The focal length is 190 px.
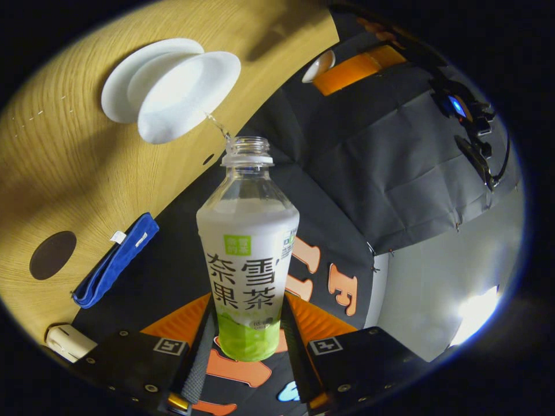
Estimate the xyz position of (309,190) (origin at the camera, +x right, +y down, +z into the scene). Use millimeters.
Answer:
(148, -89, 848)

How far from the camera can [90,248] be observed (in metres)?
0.18

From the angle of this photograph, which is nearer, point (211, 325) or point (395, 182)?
point (211, 325)

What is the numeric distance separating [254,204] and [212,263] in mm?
43

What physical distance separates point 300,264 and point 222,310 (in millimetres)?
644

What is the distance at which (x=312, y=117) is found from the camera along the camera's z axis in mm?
843

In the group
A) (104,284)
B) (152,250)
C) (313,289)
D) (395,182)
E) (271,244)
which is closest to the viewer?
(271,244)

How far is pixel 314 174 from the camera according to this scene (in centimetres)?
93.5

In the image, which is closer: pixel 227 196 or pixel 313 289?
pixel 227 196

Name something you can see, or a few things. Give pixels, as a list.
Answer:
- teacup (188, 95)
- tilted water bottle (248, 253)

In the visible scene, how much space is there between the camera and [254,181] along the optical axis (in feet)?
0.31

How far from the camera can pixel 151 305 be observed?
33.8cm

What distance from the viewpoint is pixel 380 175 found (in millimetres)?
991

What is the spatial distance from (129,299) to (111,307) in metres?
0.07

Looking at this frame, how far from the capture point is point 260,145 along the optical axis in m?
0.09

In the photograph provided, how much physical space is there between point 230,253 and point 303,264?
68.1cm

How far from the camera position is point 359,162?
96.6 centimetres

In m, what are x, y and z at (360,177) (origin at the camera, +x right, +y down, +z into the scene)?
(0.490, -0.202, 0.994)
